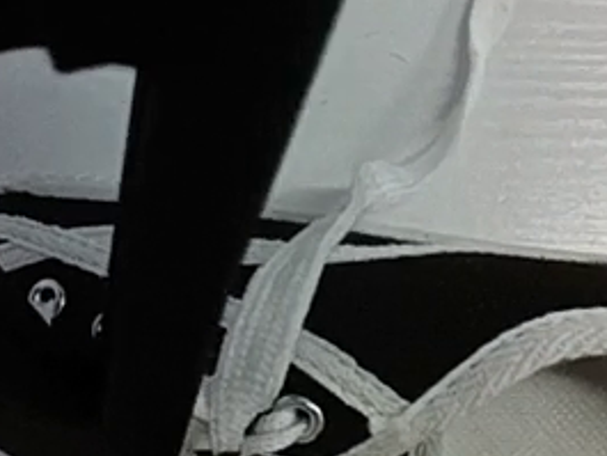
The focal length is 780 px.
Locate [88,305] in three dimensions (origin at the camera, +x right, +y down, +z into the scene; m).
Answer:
(-0.041, 0.016, 0.145)

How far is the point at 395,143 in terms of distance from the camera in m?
0.191

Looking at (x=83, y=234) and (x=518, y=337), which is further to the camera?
(x=83, y=234)

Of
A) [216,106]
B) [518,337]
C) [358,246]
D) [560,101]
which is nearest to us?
[216,106]

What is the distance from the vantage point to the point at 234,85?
4.9cm

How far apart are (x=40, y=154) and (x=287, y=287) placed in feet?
0.325

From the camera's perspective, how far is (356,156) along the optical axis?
0.628 feet

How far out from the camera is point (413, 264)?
133mm

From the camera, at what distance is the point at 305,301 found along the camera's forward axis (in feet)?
0.421

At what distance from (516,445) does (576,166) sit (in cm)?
7.4

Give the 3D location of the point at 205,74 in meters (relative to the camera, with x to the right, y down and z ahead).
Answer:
(-0.006, -0.009, 0.047)

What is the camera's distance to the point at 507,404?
14.7cm

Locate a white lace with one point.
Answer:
[280,308]

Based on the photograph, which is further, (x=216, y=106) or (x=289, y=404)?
(x=289, y=404)

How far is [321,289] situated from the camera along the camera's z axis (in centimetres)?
13.0

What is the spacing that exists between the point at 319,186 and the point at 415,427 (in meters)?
0.087

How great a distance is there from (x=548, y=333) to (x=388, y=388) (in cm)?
2.5

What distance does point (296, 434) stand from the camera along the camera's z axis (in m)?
0.119
